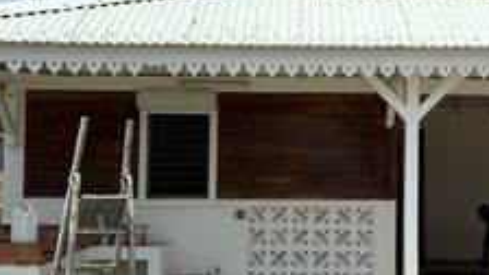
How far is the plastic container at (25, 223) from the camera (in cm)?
567.6
